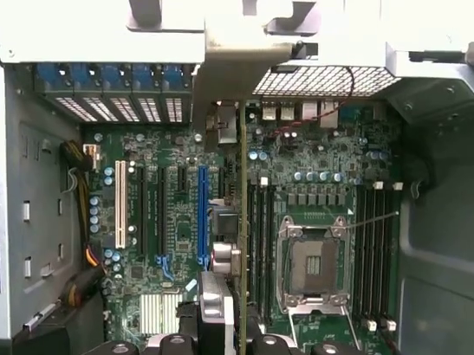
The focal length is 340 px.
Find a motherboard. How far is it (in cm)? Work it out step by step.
Location: (322, 198)
Edges: (90, 226), (396, 230)
Apparent size = sqrt((396 - 90)^2 + (230 - 226)^2) = 306 px
Physical size ≈ 31.7 cm
Depth = focal length * physical size / apparent size = 340 * 31.7 / 306 = 35.2 cm
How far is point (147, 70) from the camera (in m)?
0.22
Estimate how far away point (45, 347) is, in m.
0.23
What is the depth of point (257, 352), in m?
0.10
